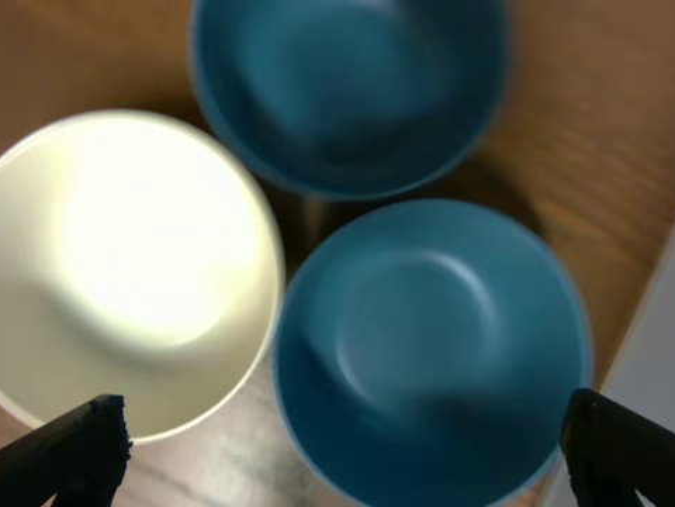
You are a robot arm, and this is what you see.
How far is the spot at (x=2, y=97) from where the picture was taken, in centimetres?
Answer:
roughly 29 centimetres
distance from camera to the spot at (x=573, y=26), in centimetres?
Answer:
roughly 31 centimetres
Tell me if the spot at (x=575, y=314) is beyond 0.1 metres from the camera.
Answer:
yes
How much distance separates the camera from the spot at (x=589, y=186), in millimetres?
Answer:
roughly 310 millimetres
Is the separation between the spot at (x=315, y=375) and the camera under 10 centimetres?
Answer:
no
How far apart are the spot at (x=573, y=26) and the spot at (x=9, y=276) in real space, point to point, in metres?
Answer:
roughly 0.39 metres
